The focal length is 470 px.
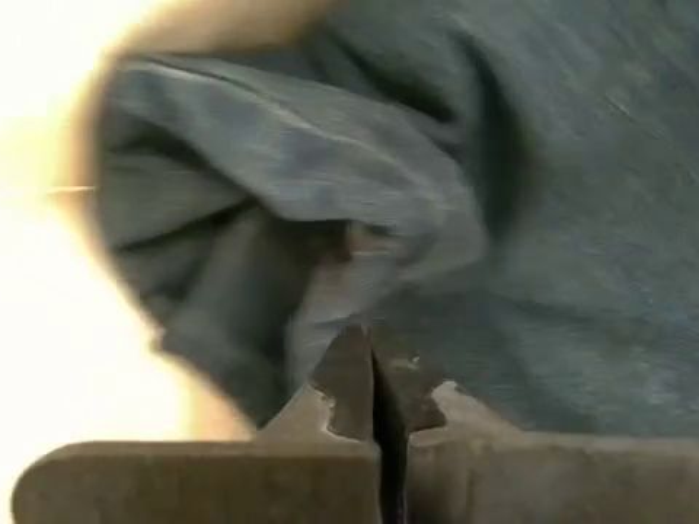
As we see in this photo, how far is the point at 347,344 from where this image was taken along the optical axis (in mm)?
90

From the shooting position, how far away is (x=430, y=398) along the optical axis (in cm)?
7.0

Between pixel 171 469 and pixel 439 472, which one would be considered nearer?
pixel 171 469

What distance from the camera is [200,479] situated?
33mm

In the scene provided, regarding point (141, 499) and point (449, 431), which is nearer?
point (141, 499)

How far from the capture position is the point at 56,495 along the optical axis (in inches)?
1.26

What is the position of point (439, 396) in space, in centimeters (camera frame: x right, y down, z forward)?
(1.3, 2.0, 7.1)

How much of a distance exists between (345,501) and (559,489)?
0.016 metres

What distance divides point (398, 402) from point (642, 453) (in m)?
0.038

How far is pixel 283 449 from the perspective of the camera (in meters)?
0.034

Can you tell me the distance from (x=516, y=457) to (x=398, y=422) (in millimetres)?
30

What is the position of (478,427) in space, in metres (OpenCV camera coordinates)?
(0.017, 0.022, 0.063)

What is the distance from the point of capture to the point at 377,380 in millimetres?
82

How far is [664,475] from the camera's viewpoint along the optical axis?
36 mm

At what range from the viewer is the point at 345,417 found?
0.208 ft
